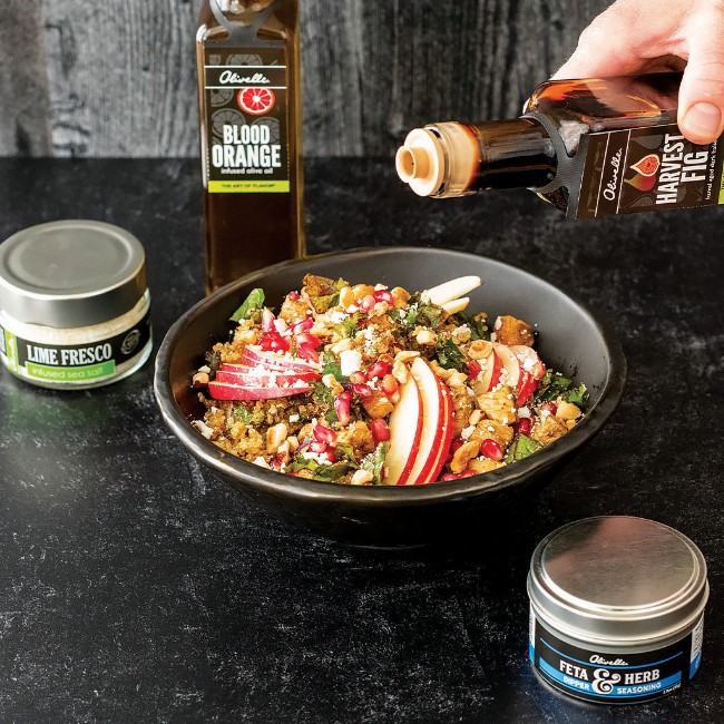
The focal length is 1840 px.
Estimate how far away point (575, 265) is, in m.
1.051
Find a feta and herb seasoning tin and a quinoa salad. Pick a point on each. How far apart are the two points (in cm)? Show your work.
Feta and herb seasoning tin: at (617, 609), depth ≈ 70.8 cm
Quinoa salad: at (382, 384), depth ≈ 80.8 cm
Difference in the image plane ≈ 12.4 cm
Depth difference = 80.8 - 70.8 = 10.0 cm
Straight-line distance = sqrt(difference in the image plane^2 + depth difference^2) = sqrt(12.4^2 + 10.0^2) = 15.9 cm
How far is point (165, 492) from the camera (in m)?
0.864
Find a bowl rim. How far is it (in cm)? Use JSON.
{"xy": [384, 493], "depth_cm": 73.1}
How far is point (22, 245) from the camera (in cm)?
94.5
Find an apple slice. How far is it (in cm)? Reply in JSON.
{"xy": [431, 423], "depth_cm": 79.4}
